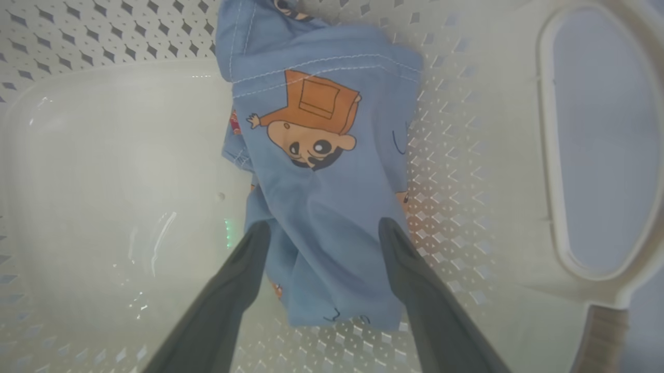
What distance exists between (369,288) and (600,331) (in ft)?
0.268

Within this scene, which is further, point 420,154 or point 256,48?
point 420,154

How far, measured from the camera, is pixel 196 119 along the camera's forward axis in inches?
7.16

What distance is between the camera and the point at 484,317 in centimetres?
11.7

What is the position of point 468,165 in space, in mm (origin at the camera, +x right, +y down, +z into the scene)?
(70, -17, 130)

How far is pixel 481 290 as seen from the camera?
0.122 metres

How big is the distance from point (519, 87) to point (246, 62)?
123 millimetres

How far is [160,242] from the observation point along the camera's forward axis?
18.2 centimetres

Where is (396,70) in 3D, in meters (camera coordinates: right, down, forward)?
(0.034, -0.067, 0.133)

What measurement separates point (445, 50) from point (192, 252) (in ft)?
0.667

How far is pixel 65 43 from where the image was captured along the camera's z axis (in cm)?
13.7

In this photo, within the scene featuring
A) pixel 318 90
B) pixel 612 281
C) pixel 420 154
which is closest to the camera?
pixel 612 281

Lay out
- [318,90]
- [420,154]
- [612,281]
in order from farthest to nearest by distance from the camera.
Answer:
[420,154] > [318,90] > [612,281]

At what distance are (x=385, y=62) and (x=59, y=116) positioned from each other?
211 millimetres

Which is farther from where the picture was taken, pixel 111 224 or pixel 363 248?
pixel 111 224

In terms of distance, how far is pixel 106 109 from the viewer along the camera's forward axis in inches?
6.63

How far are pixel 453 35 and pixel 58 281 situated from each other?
0.917ft

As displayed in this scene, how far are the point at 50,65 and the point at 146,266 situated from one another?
0.140m

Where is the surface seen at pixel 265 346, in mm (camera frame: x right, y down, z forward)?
(-39, 89, 151)

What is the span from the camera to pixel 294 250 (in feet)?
0.408

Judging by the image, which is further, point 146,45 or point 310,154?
point 146,45

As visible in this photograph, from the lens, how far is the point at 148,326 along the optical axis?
0.561ft

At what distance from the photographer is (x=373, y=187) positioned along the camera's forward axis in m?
0.121
